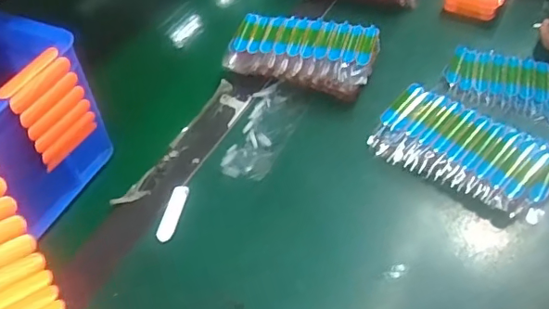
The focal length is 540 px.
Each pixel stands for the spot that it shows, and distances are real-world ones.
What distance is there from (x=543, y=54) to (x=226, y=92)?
1.183ft

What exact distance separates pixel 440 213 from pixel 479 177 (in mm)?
48

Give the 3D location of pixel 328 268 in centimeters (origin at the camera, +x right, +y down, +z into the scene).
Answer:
(4.8, 10.1, 47.8)

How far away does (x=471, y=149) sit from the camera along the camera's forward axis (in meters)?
0.495

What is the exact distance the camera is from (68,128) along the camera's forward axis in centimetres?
48.4

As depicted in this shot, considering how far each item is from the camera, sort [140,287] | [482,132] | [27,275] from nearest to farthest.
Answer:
[27,275] < [140,287] < [482,132]

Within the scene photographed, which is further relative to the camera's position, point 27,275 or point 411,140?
point 411,140

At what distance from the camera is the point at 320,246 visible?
48.8 centimetres

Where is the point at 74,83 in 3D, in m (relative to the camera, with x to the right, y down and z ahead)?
(-0.172, -0.062, 0.472)

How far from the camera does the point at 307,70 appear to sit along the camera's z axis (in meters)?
0.578

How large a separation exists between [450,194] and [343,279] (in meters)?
0.125

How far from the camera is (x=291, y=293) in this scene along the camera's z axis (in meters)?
0.459

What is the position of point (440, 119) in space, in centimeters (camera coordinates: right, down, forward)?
(16.2, -3.4, 52.1)

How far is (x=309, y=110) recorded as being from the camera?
1.906 ft

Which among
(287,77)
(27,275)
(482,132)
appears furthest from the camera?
(287,77)

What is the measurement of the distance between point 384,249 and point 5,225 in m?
0.307

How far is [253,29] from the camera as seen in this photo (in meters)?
0.623

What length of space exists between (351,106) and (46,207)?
31.4 cm

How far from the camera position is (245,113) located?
589mm

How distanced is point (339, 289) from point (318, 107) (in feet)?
0.672

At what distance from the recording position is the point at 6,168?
43.5 centimetres

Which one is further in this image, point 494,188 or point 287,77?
point 287,77

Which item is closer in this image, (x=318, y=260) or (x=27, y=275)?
(x=27, y=275)
